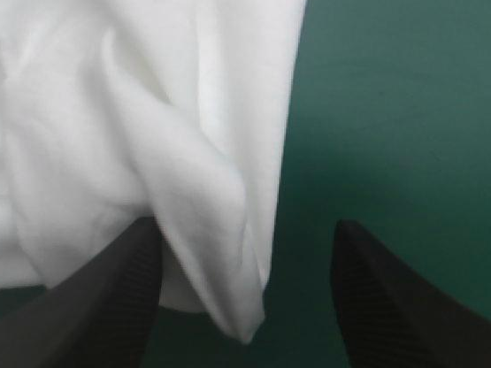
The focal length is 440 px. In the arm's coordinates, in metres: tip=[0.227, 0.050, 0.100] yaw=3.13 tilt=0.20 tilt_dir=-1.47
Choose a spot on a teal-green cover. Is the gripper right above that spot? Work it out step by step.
Teal-green cover: at (402, 76)
Going straight down, the gripper lands at: (246, 250)
Gap right in the picture ≈ 0.047 m
Gap up in the picture ≈ 0.049 m
Picture right, in the arm's axes = (cos(yaw), sin(yaw)) = (cos(3.13), sin(3.13)) = (-1.000, 0.012)
Picture up, in the arm's axes = (-sin(yaw), cos(yaw)) = (-0.012, -1.000)
Move = gap right * picture right + gap up * picture up = 0.047 * (-1.000, 0.012) + 0.049 * (-0.012, -1.000) = (-0.048, -0.048) m
Target = tip + move = (0.227, 0.050) + (-0.048, -0.048) = (0.179, 0.002) m
Length of the move = sqrt((-0.048)^2 + (-0.048)^2) = 0.068 m
Lined up (within 0.02 m)? 0.068 >= 0.02, so no
